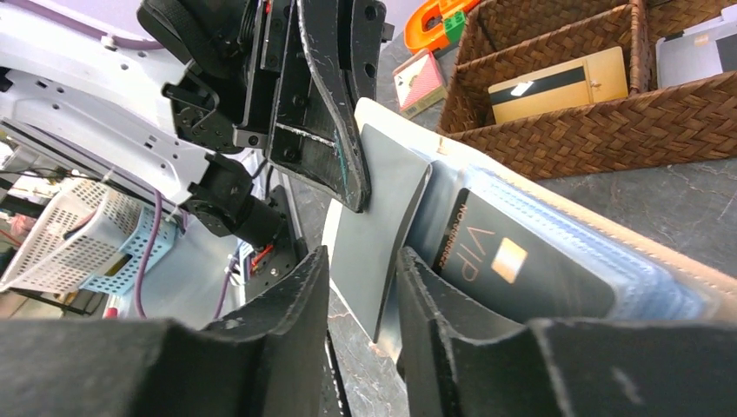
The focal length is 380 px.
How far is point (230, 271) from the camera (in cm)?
58.4
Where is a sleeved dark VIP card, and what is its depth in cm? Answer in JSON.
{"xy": [497, 261], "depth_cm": 11.8}
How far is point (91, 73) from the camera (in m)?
0.306
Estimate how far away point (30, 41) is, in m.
0.295
